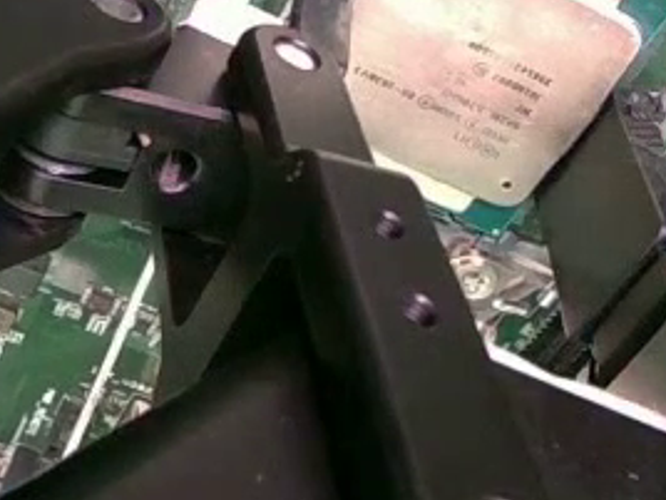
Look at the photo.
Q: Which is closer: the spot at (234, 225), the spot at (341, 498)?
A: The spot at (341, 498)
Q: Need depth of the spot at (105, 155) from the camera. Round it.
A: 11 cm
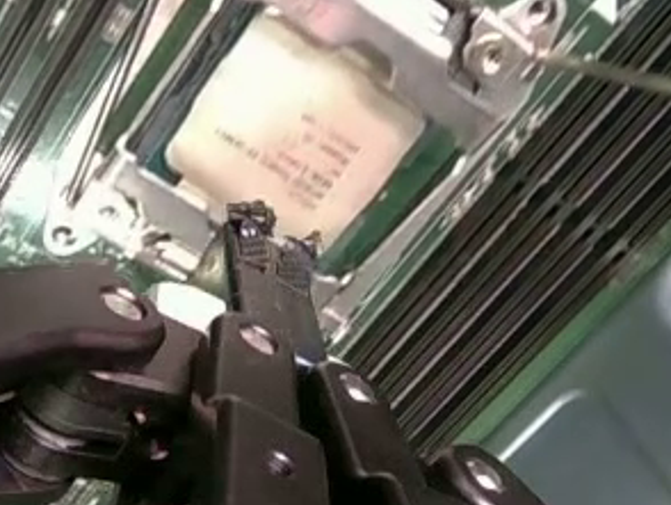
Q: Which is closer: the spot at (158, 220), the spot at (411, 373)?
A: The spot at (158, 220)
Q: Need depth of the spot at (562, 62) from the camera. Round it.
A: 20 cm
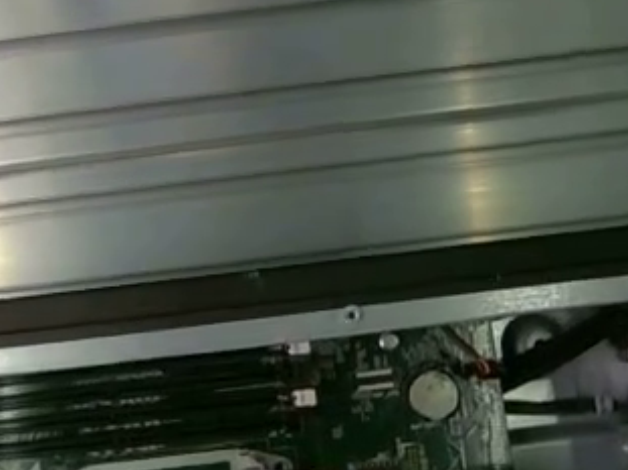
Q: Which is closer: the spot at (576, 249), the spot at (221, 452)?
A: The spot at (576, 249)
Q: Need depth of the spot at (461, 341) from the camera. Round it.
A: 35 cm
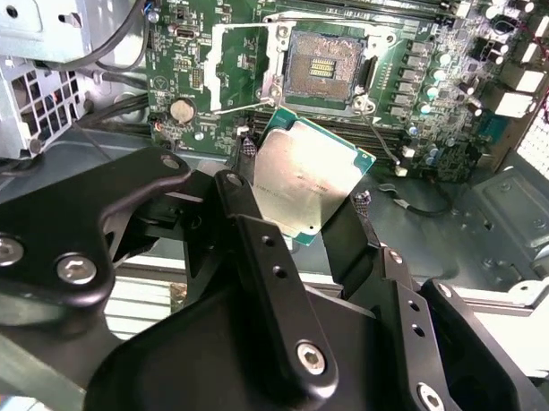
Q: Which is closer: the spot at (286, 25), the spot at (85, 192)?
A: The spot at (85, 192)
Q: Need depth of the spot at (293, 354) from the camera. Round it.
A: 6 cm
